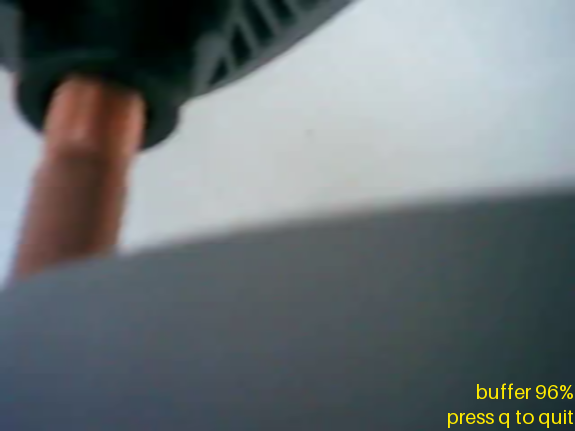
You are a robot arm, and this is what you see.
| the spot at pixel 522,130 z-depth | 31 cm. |
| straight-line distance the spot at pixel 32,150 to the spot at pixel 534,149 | 38 cm. |
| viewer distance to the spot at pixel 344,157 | 30 cm. |
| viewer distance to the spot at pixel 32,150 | 32 cm. |
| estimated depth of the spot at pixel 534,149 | 30 cm. |
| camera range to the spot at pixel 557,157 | 29 cm. |
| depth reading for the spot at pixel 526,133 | 31 cm. |
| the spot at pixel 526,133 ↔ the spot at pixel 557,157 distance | 3 cm. |
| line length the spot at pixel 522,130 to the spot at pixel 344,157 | 14 cm. |
